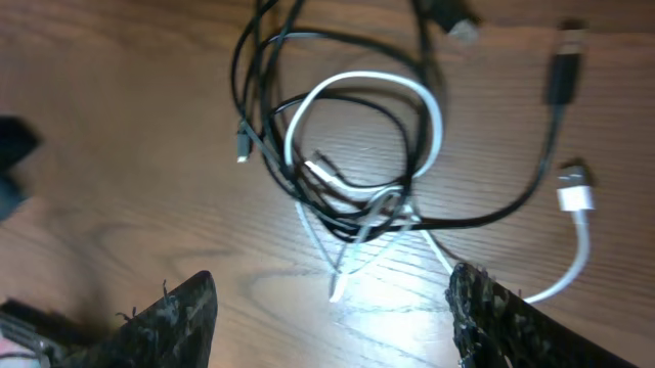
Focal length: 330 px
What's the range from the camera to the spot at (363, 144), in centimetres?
About 24.2 centimetres
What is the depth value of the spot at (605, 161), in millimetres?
About 193 millimetres
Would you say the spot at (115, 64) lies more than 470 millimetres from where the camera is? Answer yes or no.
No
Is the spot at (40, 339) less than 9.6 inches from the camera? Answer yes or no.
No
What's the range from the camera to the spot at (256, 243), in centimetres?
About 30.7 centimetres
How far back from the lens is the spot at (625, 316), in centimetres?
About 21.4 centimetres
